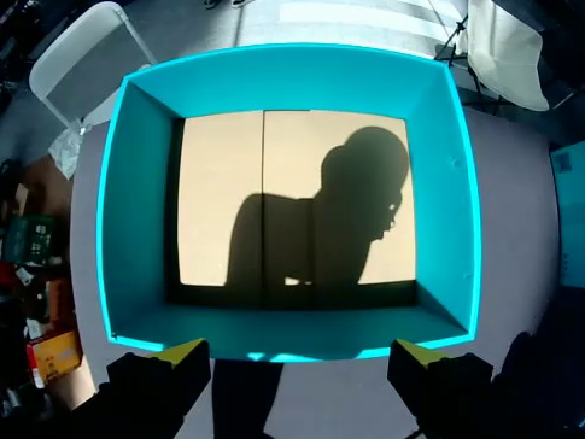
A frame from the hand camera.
[request] Quick one: the point at <310, 162> nearer the lens than the shoebox near <293, 60>? True or false?
[reply] False
[request] I want to know how far the point at <107, 323> is from the camera. Measure in m.
[reply] 0.193 meters
[request] In this picture, how far from the camera is the point at <510, 208>? Measure in m.
[reply] 0.334 meters
[request] How far is the point at <271, 422> from me, looking through this camera? Measure in m.
[reply] 0.308 meters
[request] Guess how far the point at <363, 293> is from the lens. Measure in m.
[reply] 0.322 meters
[request] Distance from camera to the point at <249, 298>: does it exceed 0.8 meters? True or false?
[reply] False
